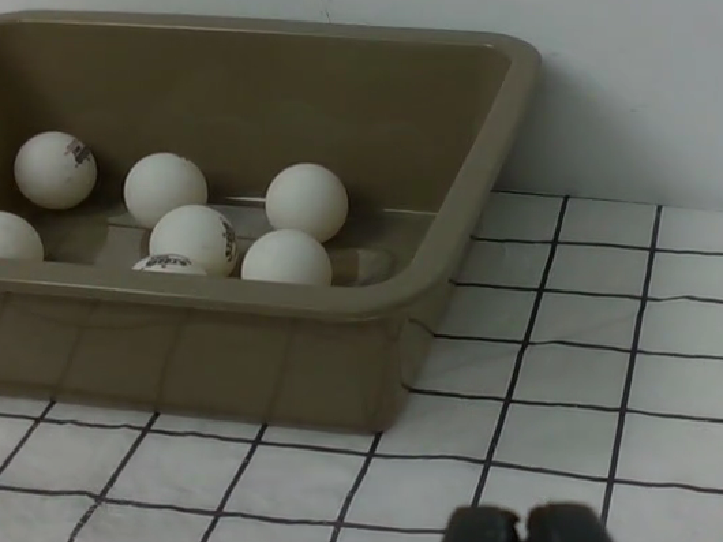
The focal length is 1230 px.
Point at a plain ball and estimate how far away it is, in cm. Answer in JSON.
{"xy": [52, 164], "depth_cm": 62.6}
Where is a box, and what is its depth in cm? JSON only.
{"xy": [258, 96], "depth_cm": 62.2}
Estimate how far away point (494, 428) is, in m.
0.502
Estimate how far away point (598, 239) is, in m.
0.613
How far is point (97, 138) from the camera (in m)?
0.655
